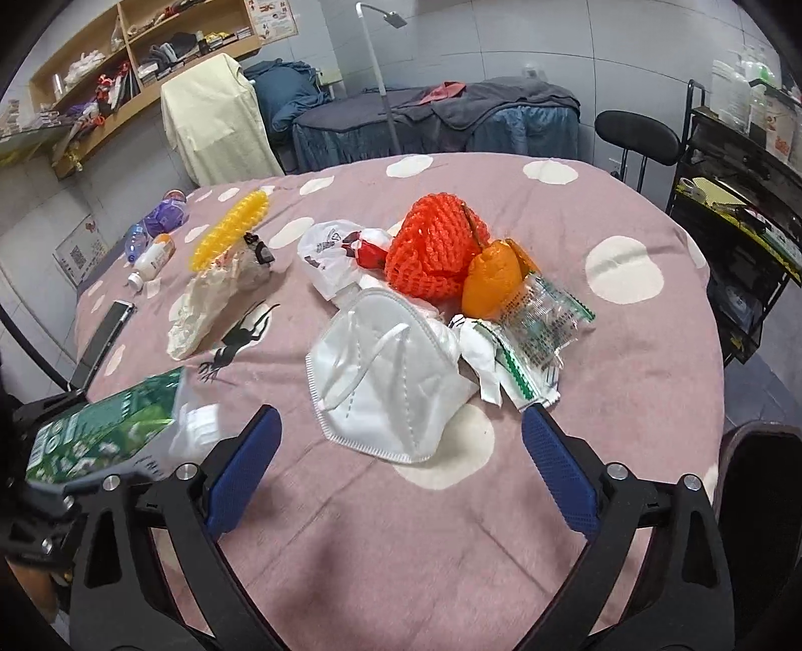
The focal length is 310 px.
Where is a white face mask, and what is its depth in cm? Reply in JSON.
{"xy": [385, 387], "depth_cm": 15.0}
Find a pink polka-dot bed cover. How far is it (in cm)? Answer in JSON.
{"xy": [352, 550], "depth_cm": 12.0}
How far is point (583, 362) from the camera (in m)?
0.174
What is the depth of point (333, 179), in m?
0.503
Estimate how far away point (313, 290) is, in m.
0.271
